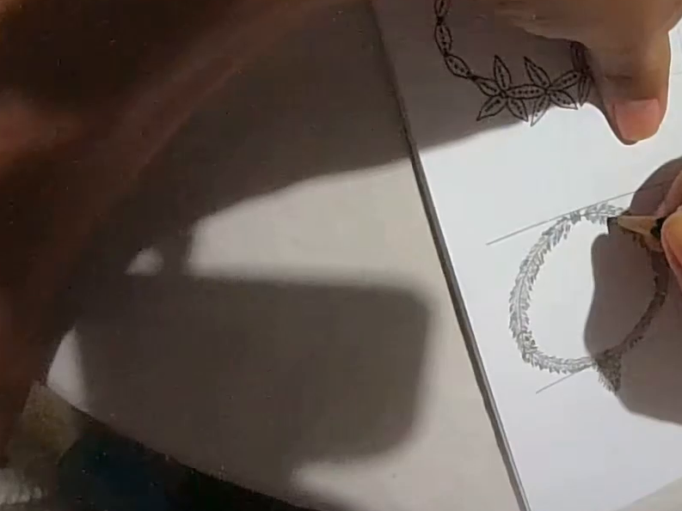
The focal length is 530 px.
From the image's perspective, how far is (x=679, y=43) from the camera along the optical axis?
128 millimetres

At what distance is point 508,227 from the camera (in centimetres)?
14.4

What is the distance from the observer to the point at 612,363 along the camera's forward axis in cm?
16.2

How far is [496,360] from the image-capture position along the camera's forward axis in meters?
0.155

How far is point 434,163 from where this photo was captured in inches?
5.36

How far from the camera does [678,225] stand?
11.4cm

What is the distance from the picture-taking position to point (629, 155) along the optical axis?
0.458 ft

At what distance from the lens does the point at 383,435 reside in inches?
6.58
